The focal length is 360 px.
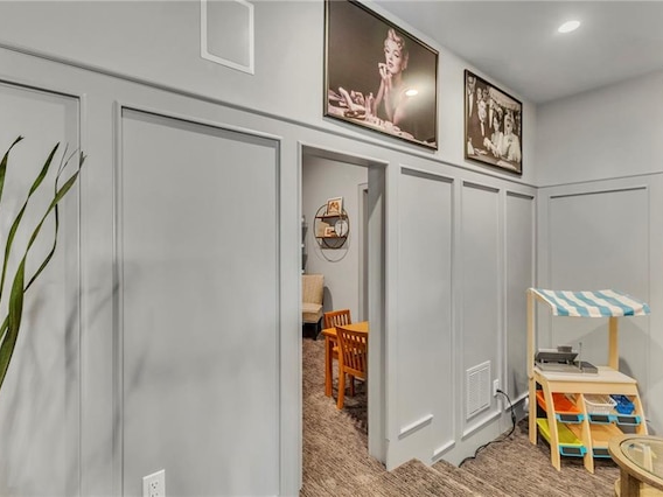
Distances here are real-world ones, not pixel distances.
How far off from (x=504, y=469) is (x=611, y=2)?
296 cm

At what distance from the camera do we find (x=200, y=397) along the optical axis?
1.42m

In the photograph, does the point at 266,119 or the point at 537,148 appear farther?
the point at 537,148

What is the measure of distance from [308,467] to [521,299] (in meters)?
2.36

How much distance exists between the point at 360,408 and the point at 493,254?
167cm

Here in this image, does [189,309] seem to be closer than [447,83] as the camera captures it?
Yes

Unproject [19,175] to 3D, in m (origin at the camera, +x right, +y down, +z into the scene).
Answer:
(-0.95, -0.22, 1.07)

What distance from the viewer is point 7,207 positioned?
1.06 m

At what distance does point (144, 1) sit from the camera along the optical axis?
4.16 ft

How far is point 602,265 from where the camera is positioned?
10.4 feet

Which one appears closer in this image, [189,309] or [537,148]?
[189,309]

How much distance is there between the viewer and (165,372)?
1.33m

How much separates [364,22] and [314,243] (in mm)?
3499

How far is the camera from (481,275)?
2850 mm

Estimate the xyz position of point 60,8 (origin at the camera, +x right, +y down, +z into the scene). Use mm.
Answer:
(-865, -764, 1125)

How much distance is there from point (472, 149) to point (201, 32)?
81.1 inches

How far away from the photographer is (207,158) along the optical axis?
1437mm

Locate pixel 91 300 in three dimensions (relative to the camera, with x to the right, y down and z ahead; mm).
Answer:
(-798, 173, 1178)

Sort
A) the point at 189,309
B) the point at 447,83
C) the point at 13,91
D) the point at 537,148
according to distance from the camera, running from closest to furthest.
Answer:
the point at 13,91
the point at 189,309
the point at 447,83
the point at 537,148

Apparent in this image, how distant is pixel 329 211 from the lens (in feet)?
16.1

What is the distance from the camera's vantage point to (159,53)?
4.30ft

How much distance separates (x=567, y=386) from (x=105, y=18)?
3.25 metres

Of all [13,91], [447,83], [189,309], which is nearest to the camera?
[13,91]
